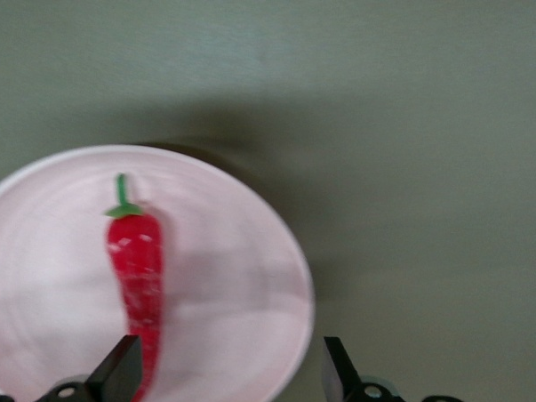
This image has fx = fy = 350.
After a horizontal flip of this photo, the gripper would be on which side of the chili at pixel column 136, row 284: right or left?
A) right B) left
B) left
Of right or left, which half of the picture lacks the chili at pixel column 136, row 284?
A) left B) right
B) right
